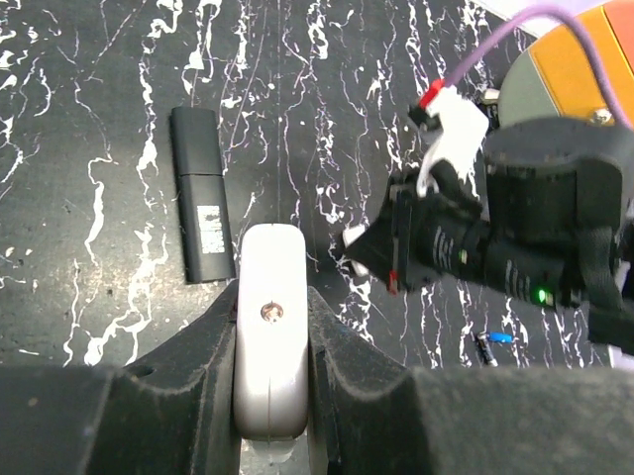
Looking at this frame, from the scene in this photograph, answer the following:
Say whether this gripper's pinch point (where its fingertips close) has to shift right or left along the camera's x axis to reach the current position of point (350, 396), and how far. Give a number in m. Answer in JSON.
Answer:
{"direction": "right", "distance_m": 0.019}

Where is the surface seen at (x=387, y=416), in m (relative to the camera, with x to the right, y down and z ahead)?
(0.007, 0.019, 0.045)

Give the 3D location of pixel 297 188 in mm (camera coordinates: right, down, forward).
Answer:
(-20, -49, 430)

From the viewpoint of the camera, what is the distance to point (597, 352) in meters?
0.690

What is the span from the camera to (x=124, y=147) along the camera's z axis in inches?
13.31

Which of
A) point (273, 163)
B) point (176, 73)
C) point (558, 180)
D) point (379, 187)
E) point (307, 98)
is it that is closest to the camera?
point (558, 180)

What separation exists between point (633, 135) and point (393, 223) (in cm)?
15.9

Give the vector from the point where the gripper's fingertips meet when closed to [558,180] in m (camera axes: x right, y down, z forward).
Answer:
(0.141, -0.049, 0.086)

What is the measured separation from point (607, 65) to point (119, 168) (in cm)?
53.5

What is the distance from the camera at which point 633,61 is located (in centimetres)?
49.4

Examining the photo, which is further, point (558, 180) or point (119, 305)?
point (119, 305)

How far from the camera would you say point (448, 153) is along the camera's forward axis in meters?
0.324

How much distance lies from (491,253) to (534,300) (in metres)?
0.038

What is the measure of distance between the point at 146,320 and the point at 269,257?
0.824ft

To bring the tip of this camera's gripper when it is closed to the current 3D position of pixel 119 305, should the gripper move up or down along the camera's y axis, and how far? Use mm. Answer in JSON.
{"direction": "down", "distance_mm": 32}

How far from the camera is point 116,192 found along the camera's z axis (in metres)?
0.328

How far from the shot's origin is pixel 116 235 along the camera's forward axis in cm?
32.2

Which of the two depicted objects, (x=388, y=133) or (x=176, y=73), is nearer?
(x=176, y=73)

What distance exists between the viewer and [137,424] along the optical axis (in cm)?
4.4

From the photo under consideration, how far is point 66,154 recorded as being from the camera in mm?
312

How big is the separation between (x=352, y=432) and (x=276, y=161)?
38.3 centimetres

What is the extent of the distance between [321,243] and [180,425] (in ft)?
1.245

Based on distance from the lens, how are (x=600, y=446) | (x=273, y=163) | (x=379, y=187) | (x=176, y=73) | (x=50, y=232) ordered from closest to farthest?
1. (x=600, y=446)
2. (x=50, y=232)
3. (x=176, y=73)
4. (x=273, y=163)
5. (x=379, y=187)

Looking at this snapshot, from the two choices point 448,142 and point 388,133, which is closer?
point 448,142

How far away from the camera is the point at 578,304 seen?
0.915ft

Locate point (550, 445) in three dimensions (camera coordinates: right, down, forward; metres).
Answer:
(0.017, 0.015, 0.032)

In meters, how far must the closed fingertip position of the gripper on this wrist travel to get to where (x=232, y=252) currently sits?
0.223
